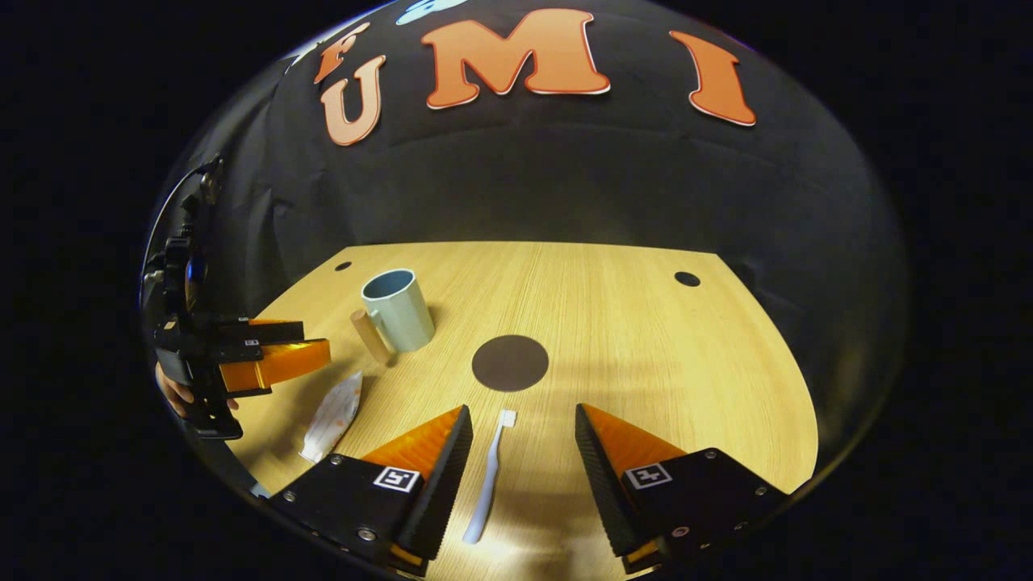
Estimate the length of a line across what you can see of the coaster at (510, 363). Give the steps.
Actual size ~ 8.9 cm
Edge pixels: (472, 363), (548, 363)
Apparent size = 548 - 472 = 76 px
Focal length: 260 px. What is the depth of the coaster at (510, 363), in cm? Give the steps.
Distance from the camera = focal length * actual size / apparent size = 260 * 8.9 / 76 = 30.4 cm
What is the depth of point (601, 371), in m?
0.276
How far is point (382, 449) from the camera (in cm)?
8.5
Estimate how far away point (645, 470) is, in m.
0.065
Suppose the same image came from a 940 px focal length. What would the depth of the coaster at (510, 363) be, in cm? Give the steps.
Distance from the camera = focal length * actual size / apparent size = 940 * 8.9 / 76 = 110.1 cm
